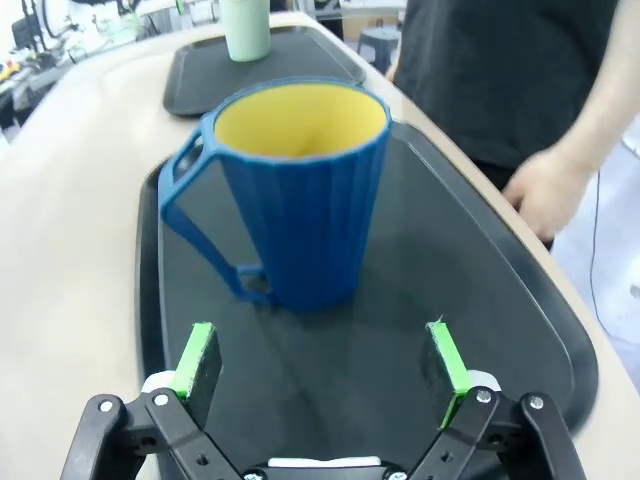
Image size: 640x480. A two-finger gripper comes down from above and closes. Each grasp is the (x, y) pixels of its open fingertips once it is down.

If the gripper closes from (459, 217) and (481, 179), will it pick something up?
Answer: Yes

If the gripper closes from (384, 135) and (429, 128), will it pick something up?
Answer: No

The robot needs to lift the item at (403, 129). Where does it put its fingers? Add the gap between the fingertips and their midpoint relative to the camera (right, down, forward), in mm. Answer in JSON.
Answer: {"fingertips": [[450, 198], [484, 188]], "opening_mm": 40, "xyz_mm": [127, -47, 293]}

